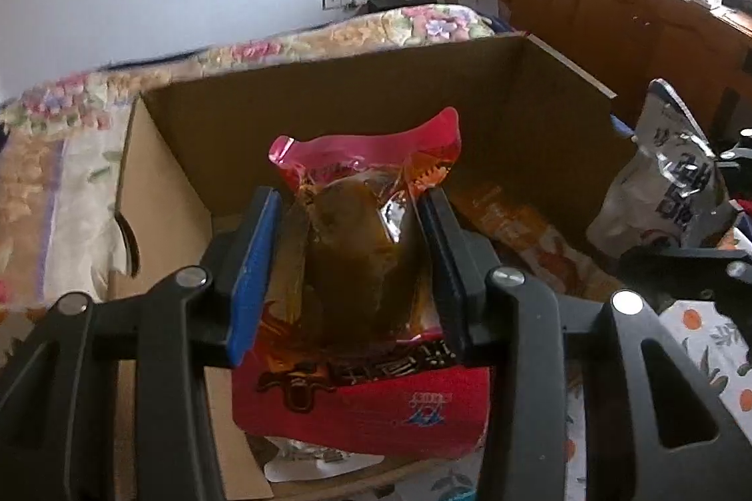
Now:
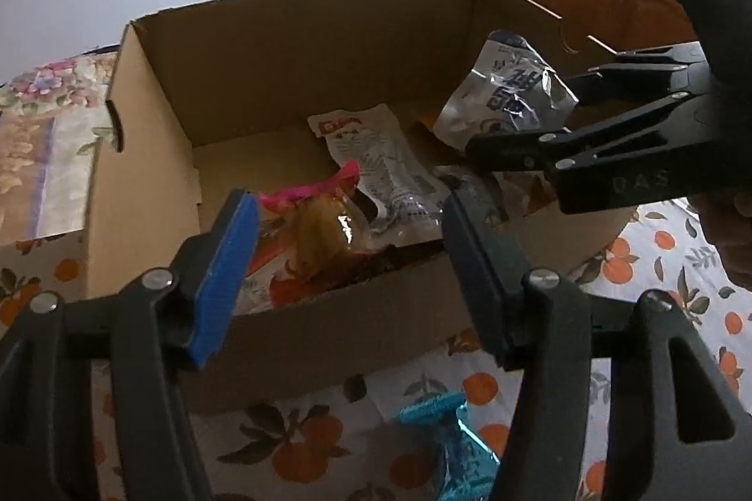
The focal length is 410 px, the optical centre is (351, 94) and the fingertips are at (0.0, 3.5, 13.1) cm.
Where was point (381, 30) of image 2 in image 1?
[416, 94]
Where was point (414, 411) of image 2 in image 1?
out of view
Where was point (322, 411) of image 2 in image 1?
out of view
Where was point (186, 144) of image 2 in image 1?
[204, 215]
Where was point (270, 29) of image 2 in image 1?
[295, 96]
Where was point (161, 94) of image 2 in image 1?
[177, 168]
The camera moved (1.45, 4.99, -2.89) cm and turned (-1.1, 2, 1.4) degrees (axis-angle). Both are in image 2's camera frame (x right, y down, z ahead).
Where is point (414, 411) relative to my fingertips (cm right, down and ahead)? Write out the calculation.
Match in image 1: out of view, so can't triangulate
Depth by eye ≈ 15.8 cm
Right of the camera ≈ 3.2 cm
Down from the camera ≈ 15.9 cm
Offset = (right, down, depth) − fingertips = (3.2, 15.9, 15.8) − (0.0, 3.5, 13.1) = (3.2, 12.4, 2.7) cm
Between the fingers? no
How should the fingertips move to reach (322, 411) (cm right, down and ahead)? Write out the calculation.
Match in image 1: out of view, so can't triangulate
Depth by eye ≈ 16.5 cm
Right of the camera ≈ -1.5 cm
Down from the camera ≈ 16.4 cm
Offset = (right, down, depth) − fingertips = (-1.5, 16.4, 16.5) − (0.0, 3.5, 13.1) = (-1.5, 12.9, 3.4) cm
Between the fingers? no
